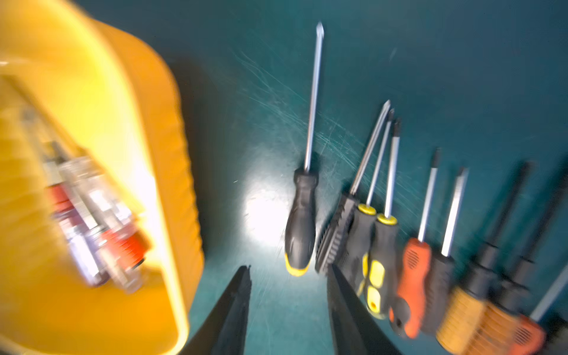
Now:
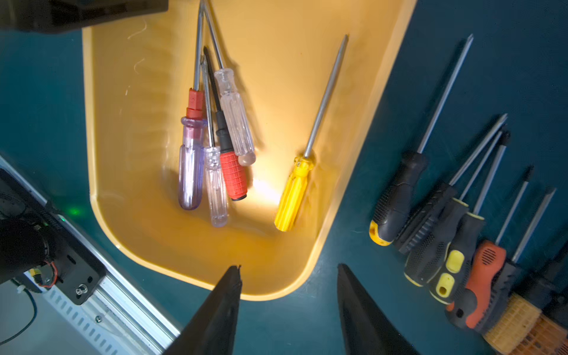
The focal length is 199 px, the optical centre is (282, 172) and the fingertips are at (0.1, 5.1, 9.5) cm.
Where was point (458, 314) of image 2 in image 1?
[398, 324]
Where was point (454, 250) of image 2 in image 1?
[374, 261]
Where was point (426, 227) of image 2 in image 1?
[336, 245]
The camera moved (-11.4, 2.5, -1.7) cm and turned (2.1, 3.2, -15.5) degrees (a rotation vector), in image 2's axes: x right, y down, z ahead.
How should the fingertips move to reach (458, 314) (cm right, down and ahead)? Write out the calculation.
Same point in image 1: (398, 324)
Lens distortion: small
With the camera's turn undone = (398, 324) rotated by (-2.1, -3.2, 15.5) degrees = (342, 356)
Disparity in x = 342 − 458 = -116 px
Pixels from centre = 342 − 282 = 60 px
Depth = (focal length × move right − pixels from centre × move ahead) ÷ disparity = (199 × (-11.4) − 60 × (-1.7)) ÷ (-116) = (-2268.6 − (-102)) ÷ (-116) = -2166.6 ÷ (-116) = 18.7 cm
Right of the camera ≈ 16.5 cm
Down from the camera ≈ 12.5 cm
Offset = (right, down, depth) − fingertips = (16.5, 12.5, 18.7) − (0.1, 5.1, 9.5) = (16.4, 7.4, 9.2) cm
Between the fingers? no
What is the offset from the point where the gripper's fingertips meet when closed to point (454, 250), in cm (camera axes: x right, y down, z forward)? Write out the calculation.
Same point in image 1: (374, 261)
Lens distortion: small
With the camera's turn undone = (374, 261) rotated by (-2.1, -3.2, 15.5) degrees = (335, 288)
Disparity in x = 335 − 454 = -119 px
Pixels from centre = 335 − 282 = 53 px
Depth = (focal length × move right − pixels from centre × move ahead) ÷ disparity = (199 × (-11.4) − 53 × (-1.7)) ÷ (-119) = (-2268.6 − (-90.1)) ÷ (-119) = -2178.5 ÷ (-119) = 18.3 cm
Right of the camera ≈ 15.8 cm
Down from the camera ≈ 6.8 cm
Offset = (right, down, depth) − fingertips = (15.8, 6.8, 18.3) − (0.1, 5.1, 9.5) = (15.7, 1.7, 8.8) cm
Between the fingers? no
